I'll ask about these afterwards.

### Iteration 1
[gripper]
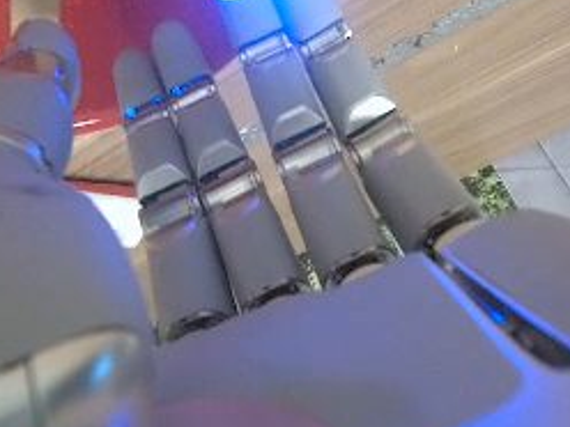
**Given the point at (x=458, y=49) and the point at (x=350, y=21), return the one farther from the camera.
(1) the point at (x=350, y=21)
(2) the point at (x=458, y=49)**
2

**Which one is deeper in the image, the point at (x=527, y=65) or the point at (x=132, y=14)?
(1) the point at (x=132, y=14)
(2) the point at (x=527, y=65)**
2

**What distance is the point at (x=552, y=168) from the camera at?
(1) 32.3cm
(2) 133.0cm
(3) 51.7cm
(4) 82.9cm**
3

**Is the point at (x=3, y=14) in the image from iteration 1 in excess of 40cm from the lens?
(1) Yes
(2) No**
2


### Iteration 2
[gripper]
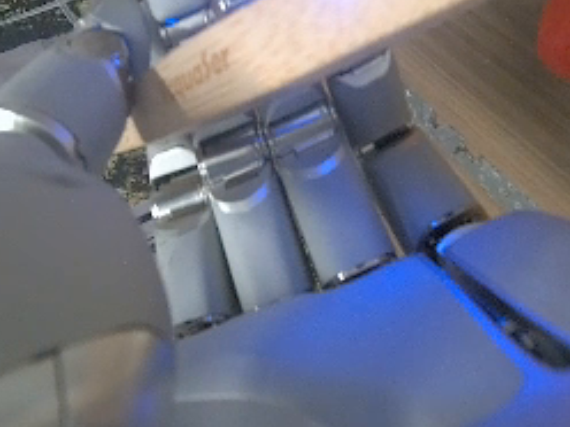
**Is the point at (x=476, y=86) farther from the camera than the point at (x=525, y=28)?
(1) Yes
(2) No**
1

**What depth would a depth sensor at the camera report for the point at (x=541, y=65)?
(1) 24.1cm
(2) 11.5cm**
1

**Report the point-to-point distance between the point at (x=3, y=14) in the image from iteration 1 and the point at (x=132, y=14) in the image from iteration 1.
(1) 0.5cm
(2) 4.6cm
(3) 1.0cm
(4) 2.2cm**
2

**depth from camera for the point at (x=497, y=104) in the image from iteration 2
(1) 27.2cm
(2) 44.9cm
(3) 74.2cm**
1


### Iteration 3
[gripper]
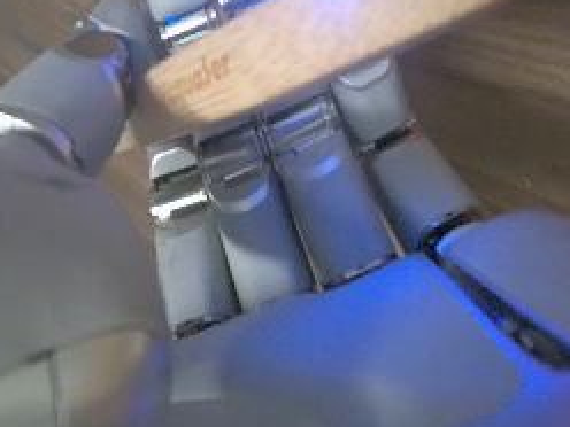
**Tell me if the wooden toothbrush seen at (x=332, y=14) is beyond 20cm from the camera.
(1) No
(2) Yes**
1

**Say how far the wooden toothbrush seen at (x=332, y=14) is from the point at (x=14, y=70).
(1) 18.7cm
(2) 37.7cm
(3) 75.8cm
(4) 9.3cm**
3

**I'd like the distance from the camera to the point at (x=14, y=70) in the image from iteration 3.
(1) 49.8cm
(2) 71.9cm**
2

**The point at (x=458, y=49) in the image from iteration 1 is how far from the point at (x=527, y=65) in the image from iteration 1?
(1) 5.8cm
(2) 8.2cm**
2

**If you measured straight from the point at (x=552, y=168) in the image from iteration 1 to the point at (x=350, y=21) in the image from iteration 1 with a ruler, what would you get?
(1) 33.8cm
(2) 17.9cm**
1

